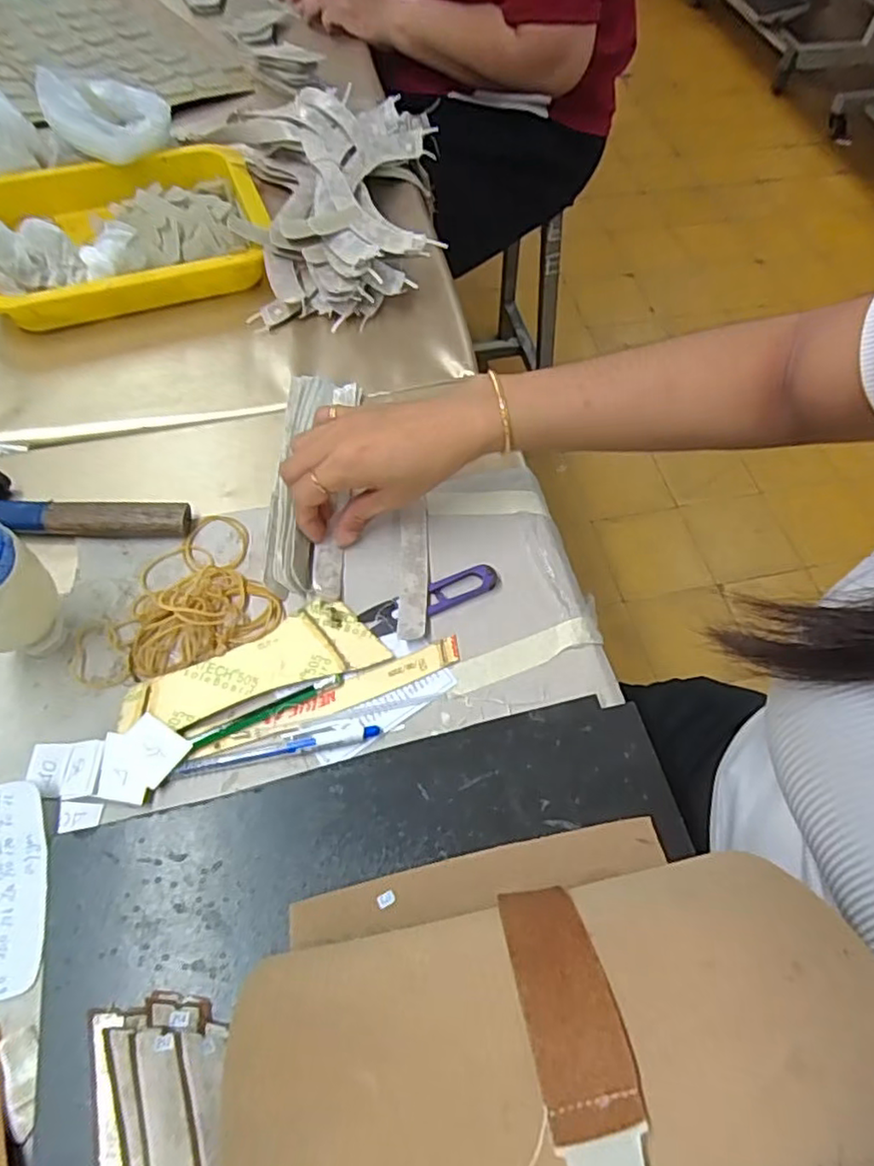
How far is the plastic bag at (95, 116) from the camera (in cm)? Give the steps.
Edge pixels: (37, 101), (172, 123)
Actual size ≈ 13.3 cm
Size in the image = sqrt((172 - 37)^2 + (123 - 101)^2) = 137 px
Focal length ≈ 640 px
Depth = focal length * actual size / size in the image = 640 * 13.3 / 137 = 62.1 cm
